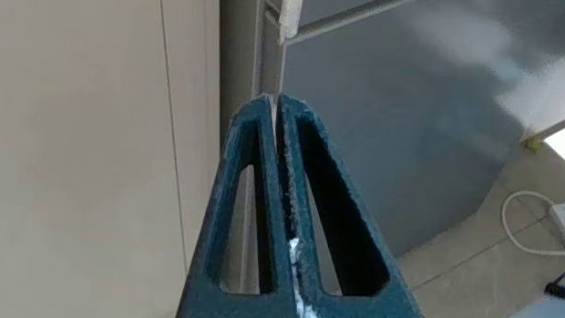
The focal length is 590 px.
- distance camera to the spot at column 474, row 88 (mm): 928
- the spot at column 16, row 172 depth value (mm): 639
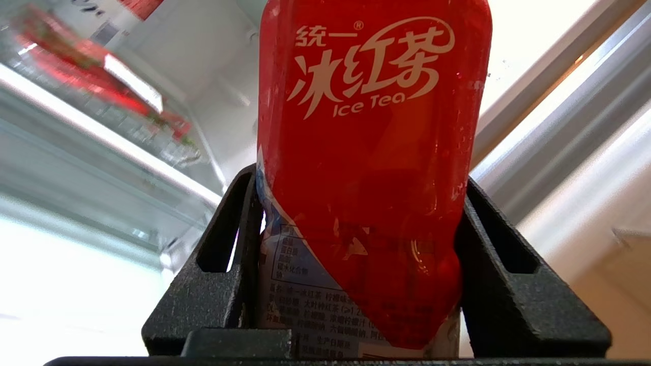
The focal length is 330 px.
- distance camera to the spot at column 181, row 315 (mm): 64
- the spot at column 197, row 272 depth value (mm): 73
